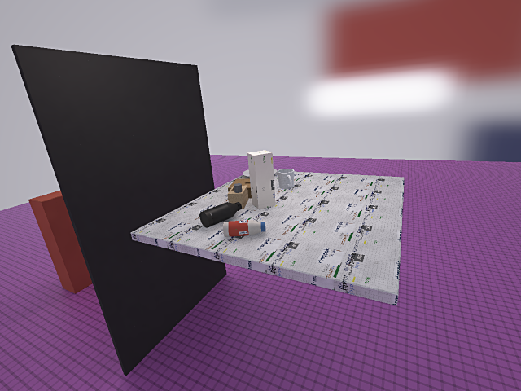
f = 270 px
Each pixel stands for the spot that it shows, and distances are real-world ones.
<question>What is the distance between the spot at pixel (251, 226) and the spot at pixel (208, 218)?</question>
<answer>15.4 centimetres</answer>
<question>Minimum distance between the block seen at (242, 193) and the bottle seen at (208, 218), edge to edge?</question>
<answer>3.2 centimetres</answer>
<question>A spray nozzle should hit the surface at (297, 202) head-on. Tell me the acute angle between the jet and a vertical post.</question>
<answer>0 deg</answer>
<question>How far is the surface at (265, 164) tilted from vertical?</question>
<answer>0 deg</answer>
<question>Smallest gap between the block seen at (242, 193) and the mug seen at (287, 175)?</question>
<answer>17.6 centimetres</answer>
